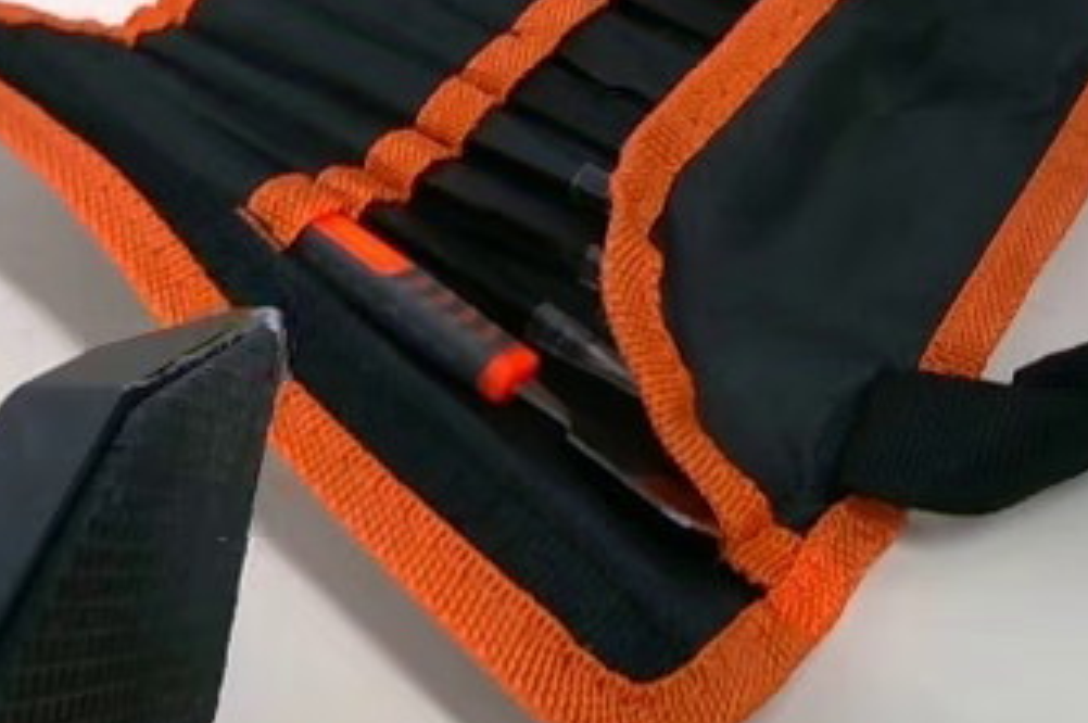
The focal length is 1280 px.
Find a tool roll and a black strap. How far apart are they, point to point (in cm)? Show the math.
Tool roll: at (653, 112), depth ~ 21.2 cm
Black strap: at (943, 444), depth ~ 17.3 cm
Offset in the image plane ~ 6.2 cm
Depth offset = 21.2 - 17.3 = 3.9 cm
Straight-line distance = sqrt(offset in the image plane**2 + depth offset**2) = sqrt(6.2**2 + 3.9**2) = 7.3 cm
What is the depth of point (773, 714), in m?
0.150
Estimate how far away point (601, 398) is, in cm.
17.8
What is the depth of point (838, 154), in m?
0.209
